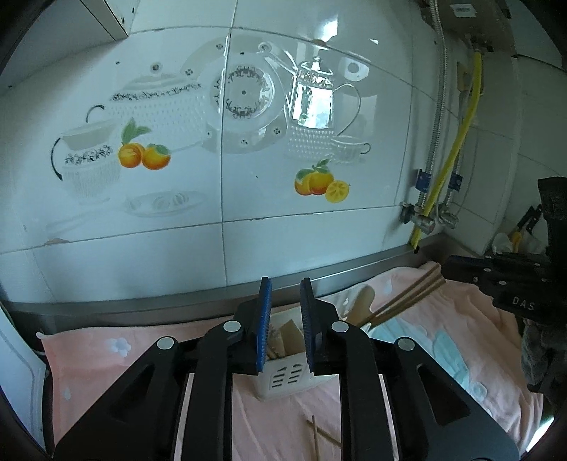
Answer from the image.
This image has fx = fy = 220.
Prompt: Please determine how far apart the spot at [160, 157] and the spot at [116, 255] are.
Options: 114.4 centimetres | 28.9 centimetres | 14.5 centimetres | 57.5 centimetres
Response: 14.5 centimetres

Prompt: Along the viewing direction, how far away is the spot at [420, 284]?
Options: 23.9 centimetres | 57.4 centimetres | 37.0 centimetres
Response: 23.9 centimetres

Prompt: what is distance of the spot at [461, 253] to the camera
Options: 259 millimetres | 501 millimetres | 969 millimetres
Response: 501 millimetres

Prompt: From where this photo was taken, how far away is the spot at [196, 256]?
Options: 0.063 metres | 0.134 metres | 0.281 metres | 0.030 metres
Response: 0.281 metres

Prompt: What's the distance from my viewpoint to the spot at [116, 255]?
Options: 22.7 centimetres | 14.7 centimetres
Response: 22.7 centimetres

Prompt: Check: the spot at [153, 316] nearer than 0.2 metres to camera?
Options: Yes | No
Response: No

